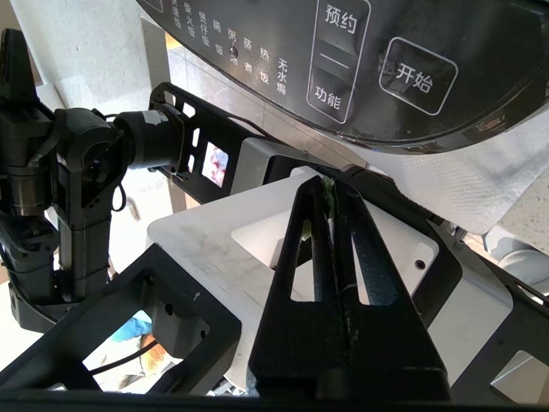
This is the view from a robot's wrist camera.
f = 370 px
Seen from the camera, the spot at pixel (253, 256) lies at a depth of 10.8 inches.
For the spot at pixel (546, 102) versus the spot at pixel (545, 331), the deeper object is the spot at pixel (545, 331).
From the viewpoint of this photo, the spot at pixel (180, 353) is 9.6 inches away.
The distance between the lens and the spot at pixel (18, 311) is 21.2 inches.
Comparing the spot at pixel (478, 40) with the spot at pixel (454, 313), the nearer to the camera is the spot at pixel (478, 40).
